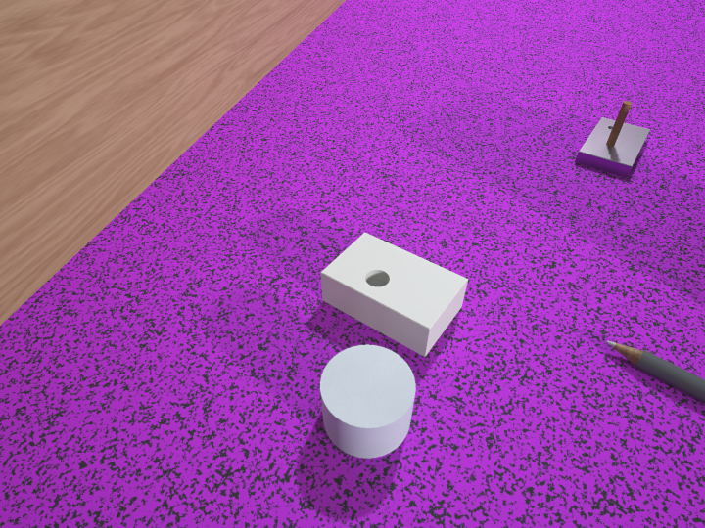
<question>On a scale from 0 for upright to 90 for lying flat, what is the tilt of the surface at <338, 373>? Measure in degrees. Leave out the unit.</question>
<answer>90</answer>
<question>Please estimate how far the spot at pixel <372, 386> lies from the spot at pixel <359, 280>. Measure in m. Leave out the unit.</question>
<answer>0.076</answer>
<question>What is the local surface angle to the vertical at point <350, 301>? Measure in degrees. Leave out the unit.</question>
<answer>0</answer>
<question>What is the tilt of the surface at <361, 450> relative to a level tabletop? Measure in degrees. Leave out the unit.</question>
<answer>90</answer>
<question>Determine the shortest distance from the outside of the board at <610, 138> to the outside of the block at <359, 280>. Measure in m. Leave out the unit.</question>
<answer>0.214</answer>
